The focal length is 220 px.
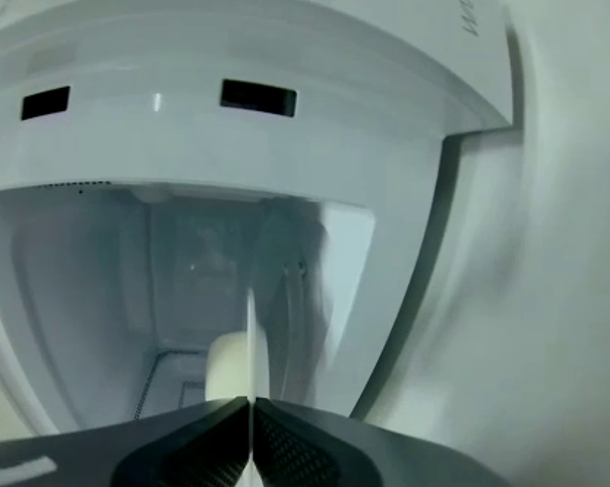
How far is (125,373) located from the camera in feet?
0.63

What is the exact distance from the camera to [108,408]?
5.34 inches

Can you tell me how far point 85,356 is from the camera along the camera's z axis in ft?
0.43

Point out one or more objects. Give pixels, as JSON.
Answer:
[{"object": "plate", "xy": [250, 323]}]

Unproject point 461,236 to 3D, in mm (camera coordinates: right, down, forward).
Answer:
(75, -6, 100)

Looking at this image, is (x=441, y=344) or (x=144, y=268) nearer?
(x=441, y=344)

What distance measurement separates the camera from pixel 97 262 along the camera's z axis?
0.577 feet

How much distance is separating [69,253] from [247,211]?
240 mm

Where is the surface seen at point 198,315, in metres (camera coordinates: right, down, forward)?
(-0.184, 0.121, 0.339)

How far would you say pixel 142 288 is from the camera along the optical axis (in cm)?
27.9

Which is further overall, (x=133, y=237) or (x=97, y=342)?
(x=133, y=237)

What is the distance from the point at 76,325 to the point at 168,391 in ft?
0.65

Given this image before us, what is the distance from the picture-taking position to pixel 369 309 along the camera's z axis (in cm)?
10.4

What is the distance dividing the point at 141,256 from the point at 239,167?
297 mm

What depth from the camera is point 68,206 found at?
0.425 ft

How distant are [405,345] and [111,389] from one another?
299mm

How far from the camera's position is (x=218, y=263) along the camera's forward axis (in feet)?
1.10
